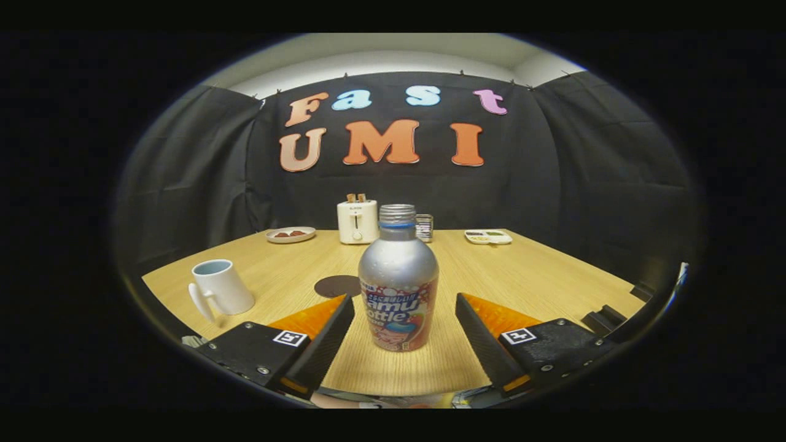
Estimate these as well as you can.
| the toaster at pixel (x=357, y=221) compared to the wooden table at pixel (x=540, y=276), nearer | The wooden table. |
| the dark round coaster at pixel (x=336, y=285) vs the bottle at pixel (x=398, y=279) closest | The bottle. |
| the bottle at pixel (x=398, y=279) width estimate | 66 millimetres. |
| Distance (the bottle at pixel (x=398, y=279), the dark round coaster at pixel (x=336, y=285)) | 264 millimetres. |
